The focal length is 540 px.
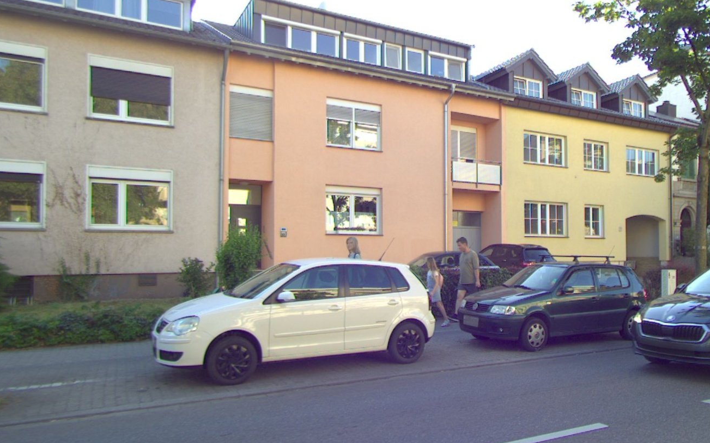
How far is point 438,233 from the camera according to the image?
68.6 ft

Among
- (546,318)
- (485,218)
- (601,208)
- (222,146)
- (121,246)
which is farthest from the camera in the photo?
(601,208)

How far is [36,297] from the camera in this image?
52.0 feet

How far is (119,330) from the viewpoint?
9789mm

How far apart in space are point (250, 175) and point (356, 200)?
19.3ft

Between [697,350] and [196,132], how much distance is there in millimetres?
15216

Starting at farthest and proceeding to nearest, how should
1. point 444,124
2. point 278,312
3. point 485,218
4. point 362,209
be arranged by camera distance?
point 485,218, point 444,124, point 362,209, point 278,312

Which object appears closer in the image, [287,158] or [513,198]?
[287,158]

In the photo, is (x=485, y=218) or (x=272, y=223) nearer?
(x=272, y=223)

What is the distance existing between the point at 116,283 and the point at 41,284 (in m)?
1.80

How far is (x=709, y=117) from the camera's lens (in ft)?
40.0

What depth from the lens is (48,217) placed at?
52.6 ft

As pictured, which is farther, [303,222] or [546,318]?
[303,222]

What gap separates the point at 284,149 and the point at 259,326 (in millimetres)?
12455

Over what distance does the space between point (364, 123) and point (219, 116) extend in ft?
17.4

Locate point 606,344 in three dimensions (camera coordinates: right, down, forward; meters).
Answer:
(4.25, 2.01, 8.57)

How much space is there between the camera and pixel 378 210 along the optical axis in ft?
65.7

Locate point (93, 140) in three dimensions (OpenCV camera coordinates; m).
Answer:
(-7.44, -2.21, 16.57)

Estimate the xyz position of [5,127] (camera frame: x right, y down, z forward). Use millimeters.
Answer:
(-9291, -2416, 15760)

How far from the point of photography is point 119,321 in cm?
982

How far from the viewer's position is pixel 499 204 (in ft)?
72.7

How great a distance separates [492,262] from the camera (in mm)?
14915

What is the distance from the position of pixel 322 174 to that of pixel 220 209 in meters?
3.62
